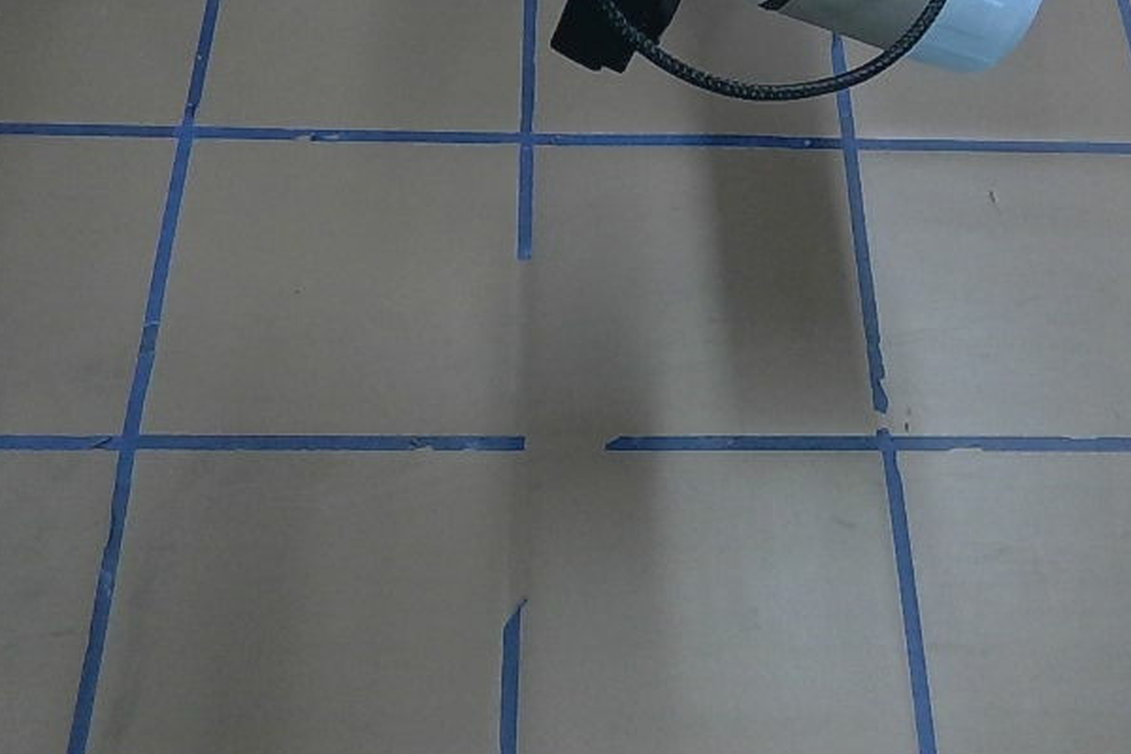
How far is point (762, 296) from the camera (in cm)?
91.1
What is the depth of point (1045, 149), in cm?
98.8
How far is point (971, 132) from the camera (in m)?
0.989
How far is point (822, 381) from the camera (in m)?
0.883
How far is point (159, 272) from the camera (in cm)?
90.3
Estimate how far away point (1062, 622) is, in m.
0.809
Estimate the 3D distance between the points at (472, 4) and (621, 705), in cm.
53.9
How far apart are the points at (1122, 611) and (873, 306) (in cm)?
25.0
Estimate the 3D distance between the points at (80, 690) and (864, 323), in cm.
54.4
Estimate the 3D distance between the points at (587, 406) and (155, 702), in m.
0.312
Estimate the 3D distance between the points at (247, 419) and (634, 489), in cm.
25.4
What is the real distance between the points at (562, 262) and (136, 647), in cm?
36.1
